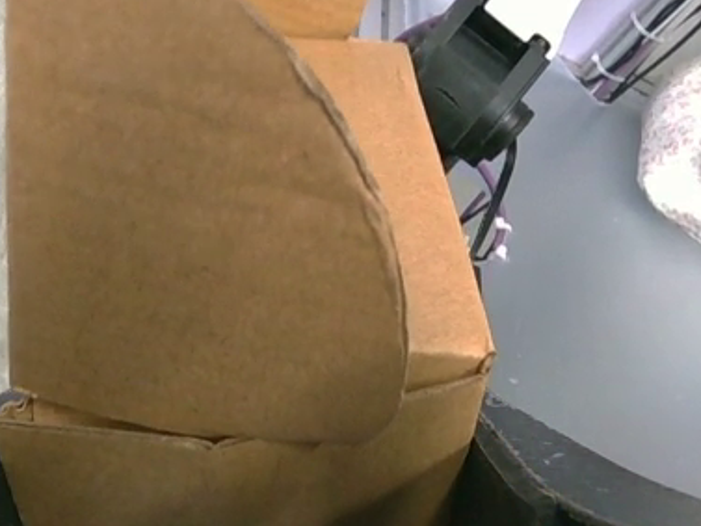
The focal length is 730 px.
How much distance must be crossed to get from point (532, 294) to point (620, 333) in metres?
0.081

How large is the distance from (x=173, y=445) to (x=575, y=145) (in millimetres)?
672

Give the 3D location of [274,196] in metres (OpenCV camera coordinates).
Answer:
(-0.008, -0.007, 0.071)

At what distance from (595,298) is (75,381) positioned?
555 millimetres

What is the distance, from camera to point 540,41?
0.428 metres

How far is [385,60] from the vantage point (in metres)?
0.138

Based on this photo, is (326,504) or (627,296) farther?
(627,296)

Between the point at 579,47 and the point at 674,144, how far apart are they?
0.158 metres

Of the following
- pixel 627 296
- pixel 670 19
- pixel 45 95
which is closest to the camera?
pixel 45 95

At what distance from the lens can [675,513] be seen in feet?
0.225

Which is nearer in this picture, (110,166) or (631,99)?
(110,166)

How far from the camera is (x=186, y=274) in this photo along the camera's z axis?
73mm

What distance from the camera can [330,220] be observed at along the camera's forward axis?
7.4cm

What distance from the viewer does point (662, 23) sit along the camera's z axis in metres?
0.722

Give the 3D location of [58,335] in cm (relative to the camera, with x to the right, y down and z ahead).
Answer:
(-3.1, 0.8, 7.6)

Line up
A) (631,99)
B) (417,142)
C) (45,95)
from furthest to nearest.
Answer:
(631,99), (417,142), (45,95)

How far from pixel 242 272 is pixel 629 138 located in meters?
0.753

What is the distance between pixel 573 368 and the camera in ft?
1.733

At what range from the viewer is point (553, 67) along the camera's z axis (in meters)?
0.769

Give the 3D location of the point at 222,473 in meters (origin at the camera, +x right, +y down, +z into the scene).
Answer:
(-0.015, 0.025, 0.086)

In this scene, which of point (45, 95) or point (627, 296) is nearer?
point (45, 95)

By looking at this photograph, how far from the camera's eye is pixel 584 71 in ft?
2.559
